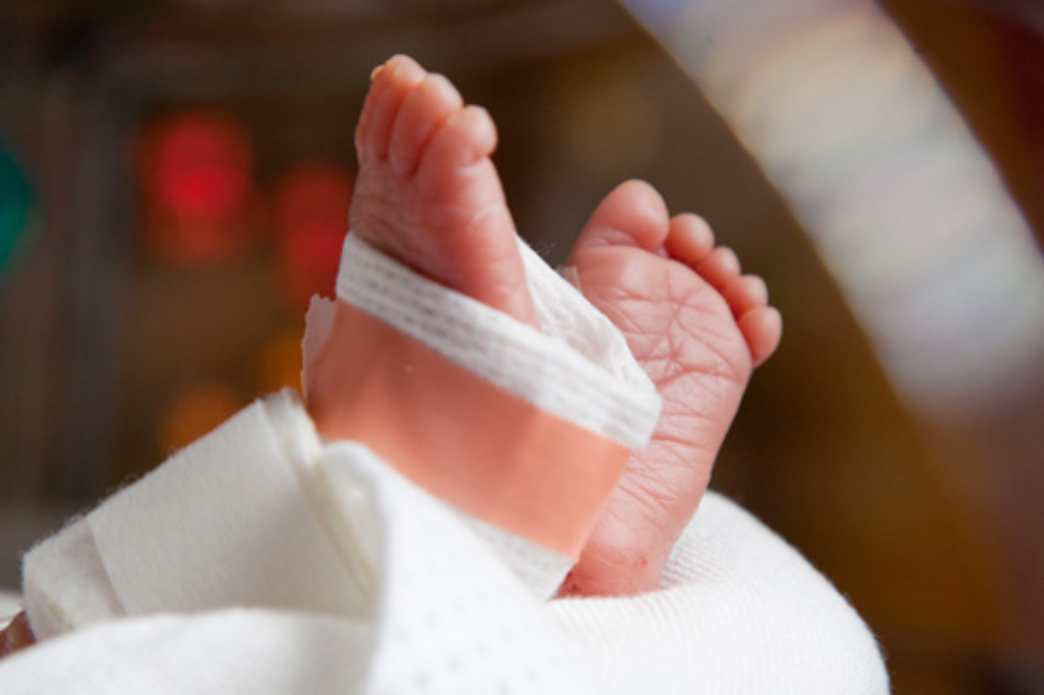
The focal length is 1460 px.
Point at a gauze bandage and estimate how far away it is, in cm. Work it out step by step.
Location: (483, 395)
Edge pixels: (312, 316), (625, 462)
Size in the image = sqrt((625 - 312)^2 + (462 - 316)^2) = 345 px
Physical size: about 5.6 cm
Depth = focal length * physical size / size in the image = 1460 * 5.6 / 345 = 23.7 cm
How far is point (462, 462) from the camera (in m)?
0.235
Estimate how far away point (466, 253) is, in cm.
23.4
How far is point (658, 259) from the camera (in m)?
0.301
